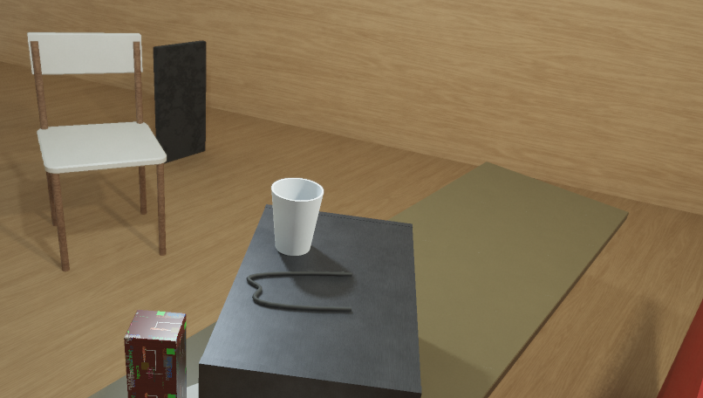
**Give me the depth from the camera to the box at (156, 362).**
90cm

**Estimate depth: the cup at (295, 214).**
98cm

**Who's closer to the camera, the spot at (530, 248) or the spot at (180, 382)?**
the spot at (180, 382)

